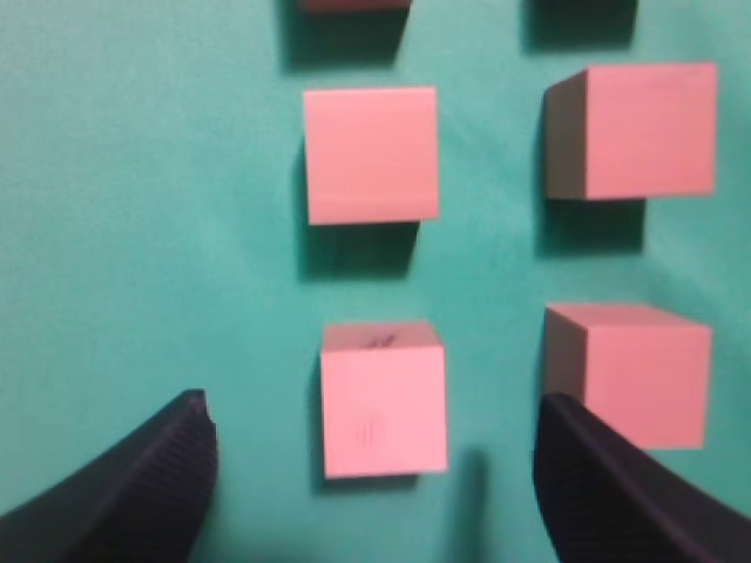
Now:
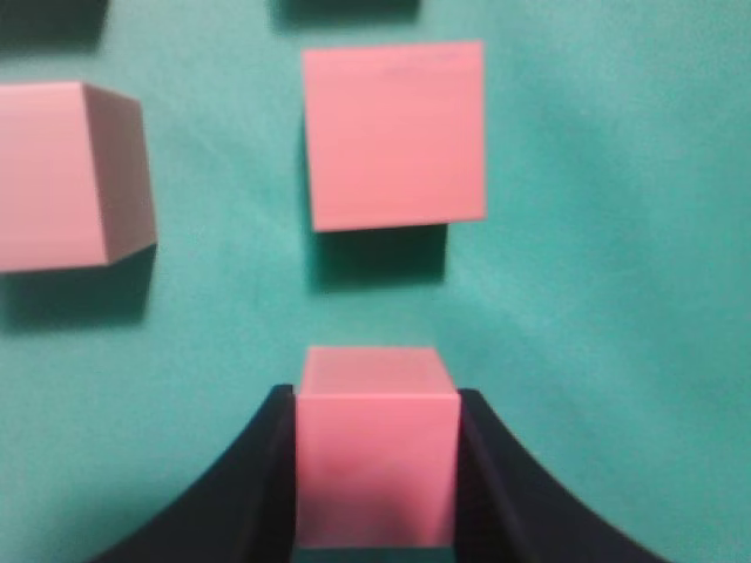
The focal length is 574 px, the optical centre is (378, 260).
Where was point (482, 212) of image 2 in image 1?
[708, 188]
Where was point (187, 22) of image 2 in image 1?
[459, 48]
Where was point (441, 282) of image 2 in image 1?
[640, 252]
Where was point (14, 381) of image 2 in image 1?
[307, 320]
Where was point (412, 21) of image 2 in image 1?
[627, 49]
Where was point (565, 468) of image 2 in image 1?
[732, 410]
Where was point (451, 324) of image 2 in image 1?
[645, 286]
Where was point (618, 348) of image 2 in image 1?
out of view
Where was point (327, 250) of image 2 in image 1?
[554, 224]
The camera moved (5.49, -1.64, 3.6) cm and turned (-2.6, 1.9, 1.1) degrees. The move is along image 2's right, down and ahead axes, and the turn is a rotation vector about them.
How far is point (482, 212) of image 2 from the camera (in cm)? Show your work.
Same point in image 1: (708, 188)
Lens distortion: small
With the camera's turn undone = (708, 188) rotated by (2.6, -1.9, -1.1) degrees = (684, 157)
Parallax in x = 684 − 482 = 202 px
Pixels from centre = 684 − 378 = 306 px
Depth = (focal length × move right − pixels from centre × move ahead) ÷ parallax = (574 × 5.49 − 306 × 3.6) ÷ 202 = (3151.26 − 1101.6) ÷ 202 = 2049.66 ÷ 202 = 10.1 cm
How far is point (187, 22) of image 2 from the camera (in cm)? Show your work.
Same point in image 1: (459, 48)
Lens distortion: small
With the camera's turn undone = (459, 48) rotated by (2.6, -1.9, -1.1) degrees = (437, 17)
Parallax in x = 437 − 187 = 250 px
Pixels from centre = 437 − 378 = 59 px
Depth = (focal length × move right − pixels from centre × move ahead) ÷ parallax = (574 × 5.49 − 59 × 3.6) ÷ 250 = (3151.26 − 212.4) ÷ 250 = 2938.86 ÷ 250 = 11.8 cm
